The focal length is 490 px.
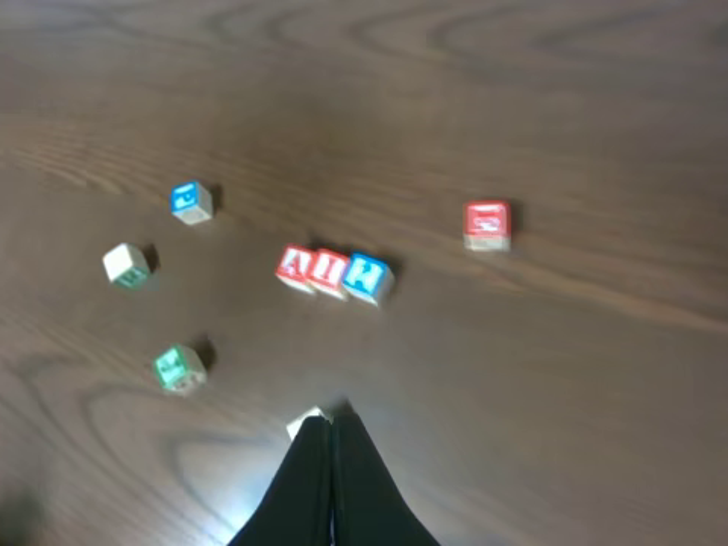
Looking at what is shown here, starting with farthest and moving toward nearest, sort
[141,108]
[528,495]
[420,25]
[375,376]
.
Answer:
[141,108], [420,25], [375,376], [528,495]

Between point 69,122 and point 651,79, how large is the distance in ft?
2.151

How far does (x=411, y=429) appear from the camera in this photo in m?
0.385

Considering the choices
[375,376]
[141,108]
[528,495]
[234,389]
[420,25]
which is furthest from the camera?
[141,108]

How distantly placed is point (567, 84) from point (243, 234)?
0.329 metres

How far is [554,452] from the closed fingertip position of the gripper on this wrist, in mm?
312

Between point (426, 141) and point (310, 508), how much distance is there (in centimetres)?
43.6

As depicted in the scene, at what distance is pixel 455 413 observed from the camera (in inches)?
15.02

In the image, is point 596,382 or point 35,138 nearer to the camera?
point 596,382

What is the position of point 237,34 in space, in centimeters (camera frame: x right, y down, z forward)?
(-15.4, -29.0, 58.2)

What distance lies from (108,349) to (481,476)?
14.59 inches

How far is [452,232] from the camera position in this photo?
43.0cm

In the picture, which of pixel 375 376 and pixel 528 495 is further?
pixel 375 376

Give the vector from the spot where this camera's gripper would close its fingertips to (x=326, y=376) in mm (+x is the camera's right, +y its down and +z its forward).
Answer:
(-24, 53, 321)

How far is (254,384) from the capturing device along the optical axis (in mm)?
430

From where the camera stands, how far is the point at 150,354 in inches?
18.36

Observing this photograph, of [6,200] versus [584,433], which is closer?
[584,433]

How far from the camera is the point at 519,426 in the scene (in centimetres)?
36.8

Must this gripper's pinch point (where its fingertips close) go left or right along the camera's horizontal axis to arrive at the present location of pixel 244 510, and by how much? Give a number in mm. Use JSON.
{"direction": "left", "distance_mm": 90}

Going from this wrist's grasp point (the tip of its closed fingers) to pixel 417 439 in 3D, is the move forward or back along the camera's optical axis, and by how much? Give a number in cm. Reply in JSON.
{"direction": "forward", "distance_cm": 28.7}

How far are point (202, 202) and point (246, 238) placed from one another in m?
0.059

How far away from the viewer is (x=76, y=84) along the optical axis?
0.634 metres

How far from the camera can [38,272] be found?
1.773 ft

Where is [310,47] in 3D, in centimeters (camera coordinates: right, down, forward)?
(-6.1, -25.2, 54.4)

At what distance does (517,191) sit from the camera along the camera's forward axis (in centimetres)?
42.7

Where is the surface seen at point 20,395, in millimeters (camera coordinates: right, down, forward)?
(-364, 130, 491)

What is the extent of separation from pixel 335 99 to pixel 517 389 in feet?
1.087
